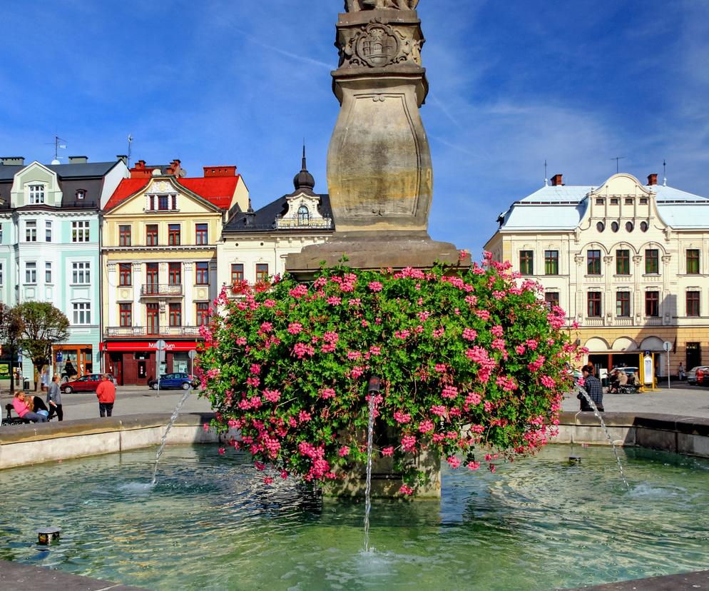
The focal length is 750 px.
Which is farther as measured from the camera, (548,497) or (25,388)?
(25,388)

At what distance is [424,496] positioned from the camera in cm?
773

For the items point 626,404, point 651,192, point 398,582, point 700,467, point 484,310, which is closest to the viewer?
point 398,582

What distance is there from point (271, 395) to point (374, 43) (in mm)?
4365

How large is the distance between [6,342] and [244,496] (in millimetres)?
46654

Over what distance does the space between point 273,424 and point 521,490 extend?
334 centimetres

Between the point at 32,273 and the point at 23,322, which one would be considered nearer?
the point at 23,322

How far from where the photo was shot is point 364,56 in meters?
8.58

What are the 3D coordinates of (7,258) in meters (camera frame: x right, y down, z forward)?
(-26.47, -2.80, 57.47)

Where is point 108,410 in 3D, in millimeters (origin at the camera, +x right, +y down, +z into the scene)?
(-5852, 2719, 17891)

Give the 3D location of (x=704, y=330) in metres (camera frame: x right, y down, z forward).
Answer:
(24.92, 2.51, 53.66)

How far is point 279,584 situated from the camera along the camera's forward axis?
5.26 m

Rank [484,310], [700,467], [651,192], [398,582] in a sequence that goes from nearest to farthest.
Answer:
1. [398,582]
2. [484,310]
3. [700,467]
4. [651,192]

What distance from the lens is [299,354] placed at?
6.36 meters

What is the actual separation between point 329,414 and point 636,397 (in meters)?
28.8

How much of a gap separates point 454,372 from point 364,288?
43.7 inches

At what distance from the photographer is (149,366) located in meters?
55.2

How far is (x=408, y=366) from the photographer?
6.39 meters

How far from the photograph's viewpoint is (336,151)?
8.54 meters

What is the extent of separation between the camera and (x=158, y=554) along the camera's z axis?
19.7 feet

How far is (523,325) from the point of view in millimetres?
7207

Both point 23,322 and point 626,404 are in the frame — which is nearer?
point 626,404

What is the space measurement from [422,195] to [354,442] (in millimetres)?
3216
